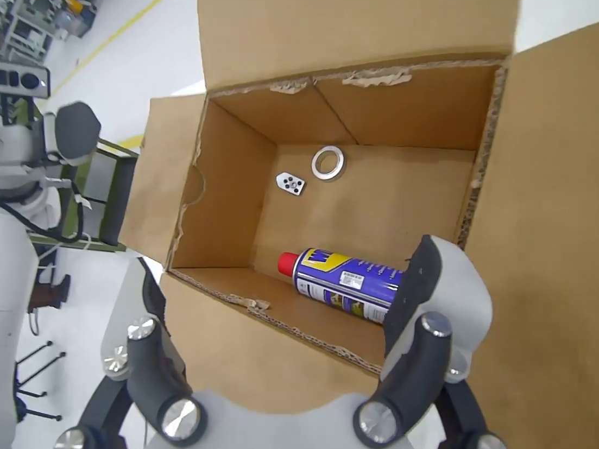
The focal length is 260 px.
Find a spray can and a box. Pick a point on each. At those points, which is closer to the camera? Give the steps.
Spray can: pixel (358, 287), depth ≈ 27.6 cm
Box: pixel (392, 68), depth ≈ 19.3 cm
Comparison: 19.3 < 27.6
Answer: box
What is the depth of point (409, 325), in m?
0.078
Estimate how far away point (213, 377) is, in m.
0.258
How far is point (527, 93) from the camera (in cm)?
14.5
